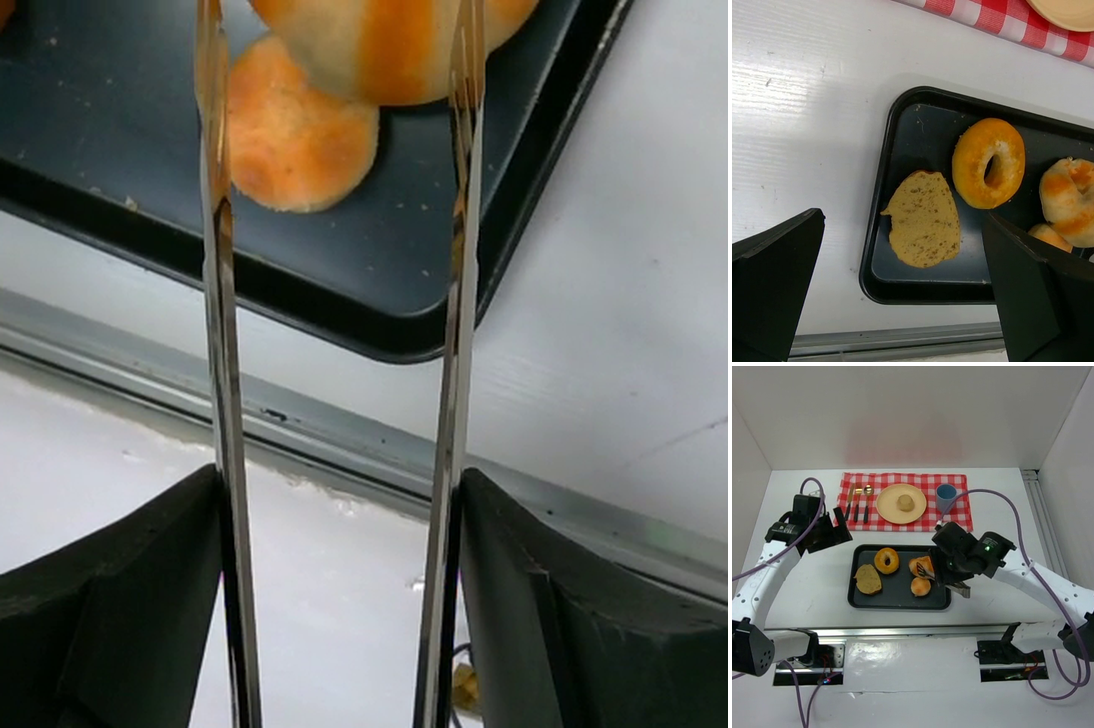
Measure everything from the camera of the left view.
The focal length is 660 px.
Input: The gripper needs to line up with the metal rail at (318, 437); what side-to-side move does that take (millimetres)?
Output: Left: 20 mm.
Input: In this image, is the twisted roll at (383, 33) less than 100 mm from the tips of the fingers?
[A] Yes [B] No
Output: [B]
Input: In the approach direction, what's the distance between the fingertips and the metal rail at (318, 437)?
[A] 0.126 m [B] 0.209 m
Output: [A]
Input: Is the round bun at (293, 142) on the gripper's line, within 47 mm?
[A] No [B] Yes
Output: [B]
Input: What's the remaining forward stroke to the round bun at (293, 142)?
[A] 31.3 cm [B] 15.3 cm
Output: [B]
